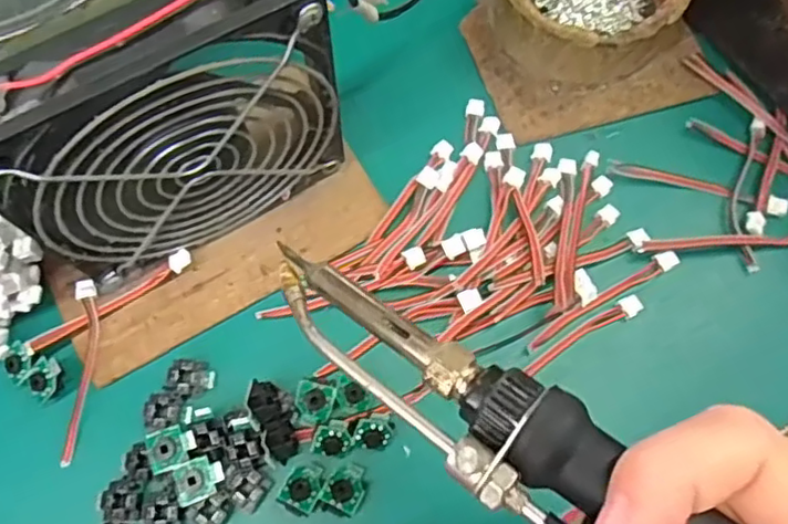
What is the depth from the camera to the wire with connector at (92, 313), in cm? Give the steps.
Edge pixels: (83, 279), (67, 466)
Physical size across the view ≈ 7.7 cm
Apparent size = √((83 - 67)² + (466 - 279)²) = 188 px
Focal length ≈ 670 px
Distance from the camera = focal length × physical size / apparent size = 670 × 7.7 / 188 = 27.4 cm
